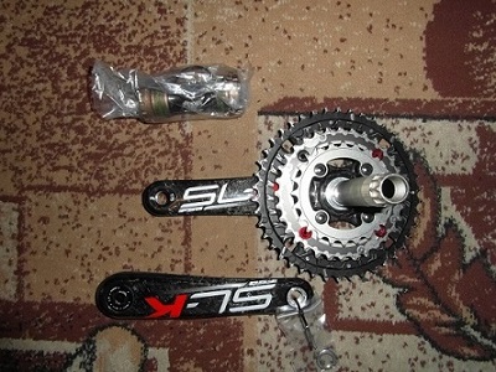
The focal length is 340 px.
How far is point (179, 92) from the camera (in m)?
0.314
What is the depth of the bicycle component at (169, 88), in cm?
33.6
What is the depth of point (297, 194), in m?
0.227
